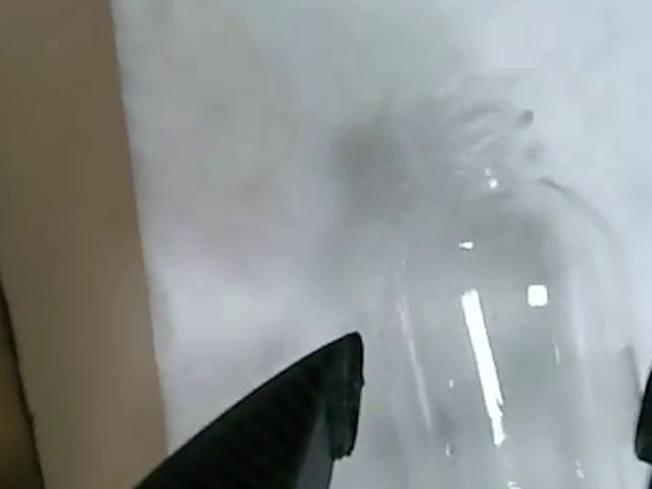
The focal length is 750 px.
More than 10 inches between the camera and the spot at (413, 164)?
=> No
How far off is the spot at (302, 426) from whoever took this picture?
=> About 4 inches from the camera.
what is distance of the spot at (392, 55) to the camera
=> Its depth is about 5 inches.
Looking at this photo, would you say the spot at (329, 309) is nearer to the camera than the spot at (634, 131)?
=> No
At what distance from the camera does the spot at (394, 116) appear?
=> About 5 inches from the camera.
How far is the spot at (327, 244) to the spot at (413, 164)?
=> That's roughly 1 inch.
